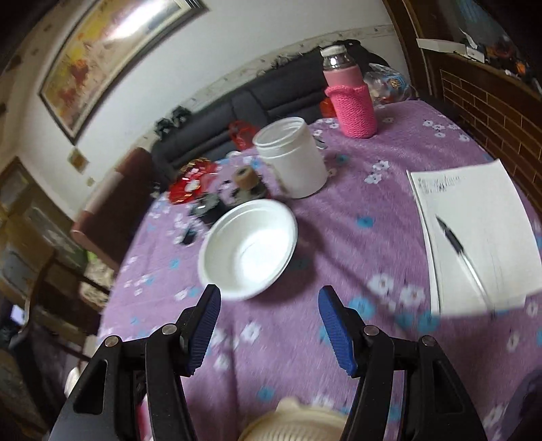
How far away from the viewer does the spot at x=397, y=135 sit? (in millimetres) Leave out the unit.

307

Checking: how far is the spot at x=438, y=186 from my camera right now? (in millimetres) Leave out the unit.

204

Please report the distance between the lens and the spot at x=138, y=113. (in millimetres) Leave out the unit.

1287

